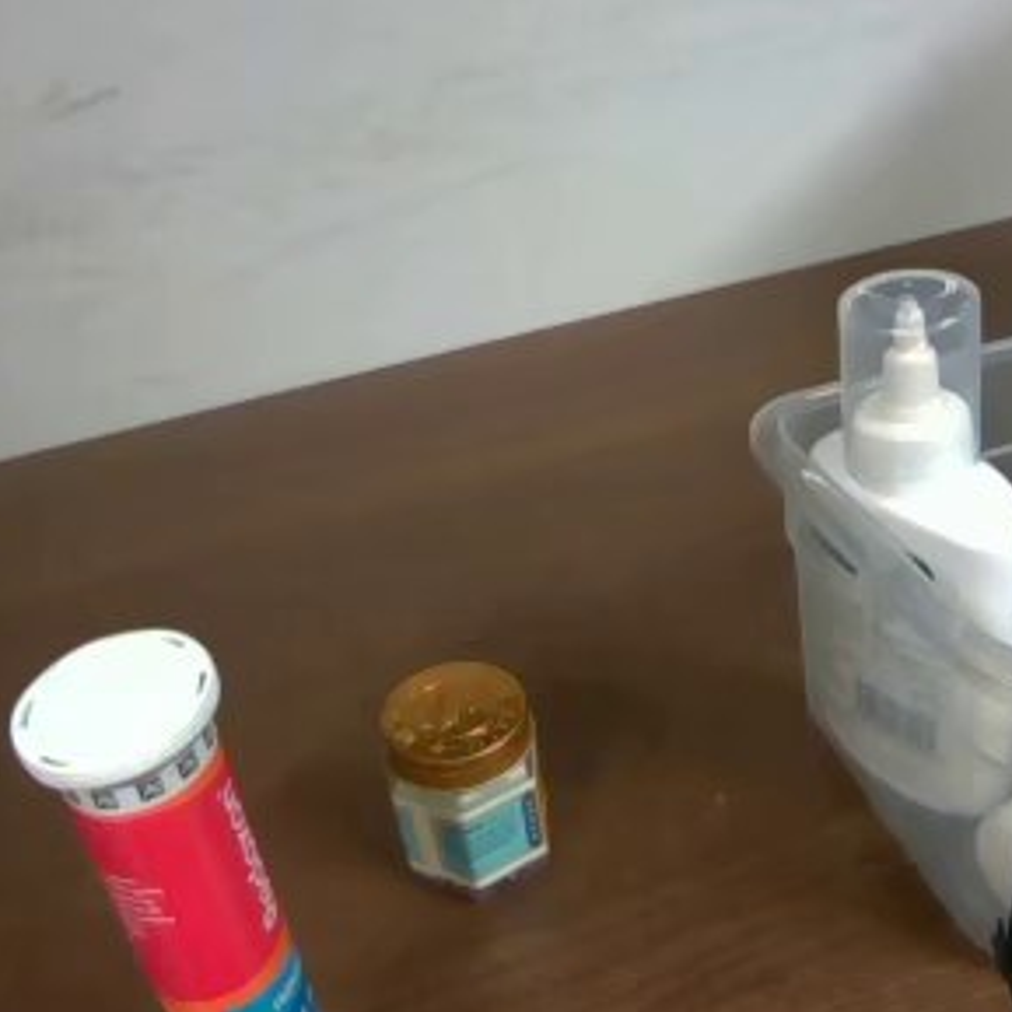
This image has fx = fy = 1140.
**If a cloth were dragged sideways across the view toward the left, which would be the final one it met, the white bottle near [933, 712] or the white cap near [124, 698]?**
the white cap

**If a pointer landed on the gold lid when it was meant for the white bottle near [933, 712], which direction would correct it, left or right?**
right

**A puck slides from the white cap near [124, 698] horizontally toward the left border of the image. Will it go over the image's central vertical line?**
no

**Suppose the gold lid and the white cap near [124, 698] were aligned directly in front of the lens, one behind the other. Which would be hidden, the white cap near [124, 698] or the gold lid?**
the gold lid

